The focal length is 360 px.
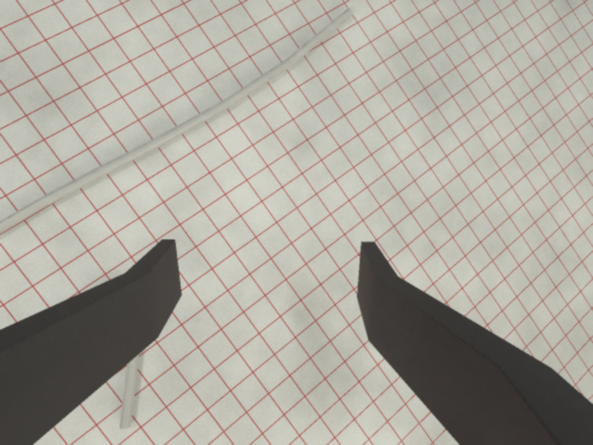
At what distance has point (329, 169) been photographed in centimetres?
22.0

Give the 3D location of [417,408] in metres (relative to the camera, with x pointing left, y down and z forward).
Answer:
(-0.073, 0.112, 0.219)

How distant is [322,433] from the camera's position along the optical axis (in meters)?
0.20

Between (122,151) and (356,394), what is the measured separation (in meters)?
0.19

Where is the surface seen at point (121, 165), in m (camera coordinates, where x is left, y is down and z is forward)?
(0.091, -0.030, 0.190)

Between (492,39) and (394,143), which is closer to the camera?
(394,143)

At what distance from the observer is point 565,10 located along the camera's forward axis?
0.27 metres

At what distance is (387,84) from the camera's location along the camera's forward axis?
0.769 ft

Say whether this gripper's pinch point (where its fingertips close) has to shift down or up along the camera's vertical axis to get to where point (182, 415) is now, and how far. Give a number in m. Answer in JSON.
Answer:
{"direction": "down", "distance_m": 0.085}

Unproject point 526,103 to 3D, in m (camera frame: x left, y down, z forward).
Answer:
(-0.164, -0.085, 0.258)

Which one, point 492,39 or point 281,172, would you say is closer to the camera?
point 281,172

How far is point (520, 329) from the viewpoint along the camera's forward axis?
24.1cm

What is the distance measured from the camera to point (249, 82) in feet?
0.70

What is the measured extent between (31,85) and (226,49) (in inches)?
4.06

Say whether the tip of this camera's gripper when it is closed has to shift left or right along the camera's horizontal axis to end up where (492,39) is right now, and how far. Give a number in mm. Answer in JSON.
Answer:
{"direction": "right", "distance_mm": 148}

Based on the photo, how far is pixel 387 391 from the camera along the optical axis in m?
0.22

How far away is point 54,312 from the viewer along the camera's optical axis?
79 mm

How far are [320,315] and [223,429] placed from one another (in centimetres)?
7.9

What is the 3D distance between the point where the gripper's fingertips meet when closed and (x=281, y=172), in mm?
101

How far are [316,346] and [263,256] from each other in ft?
0.20

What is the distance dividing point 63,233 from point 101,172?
3.6cm

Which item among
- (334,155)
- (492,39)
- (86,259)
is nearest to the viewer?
(86,259)

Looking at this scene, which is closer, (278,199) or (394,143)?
(278,199)

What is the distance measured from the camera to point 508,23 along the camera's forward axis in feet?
0.86

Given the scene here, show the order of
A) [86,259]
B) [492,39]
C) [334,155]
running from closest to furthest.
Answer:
[86,259] < [334,155] < [492,39]

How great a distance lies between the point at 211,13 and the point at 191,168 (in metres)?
0.09

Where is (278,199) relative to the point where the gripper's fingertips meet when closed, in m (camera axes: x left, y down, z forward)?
(0.001, -0.029, 0.088)
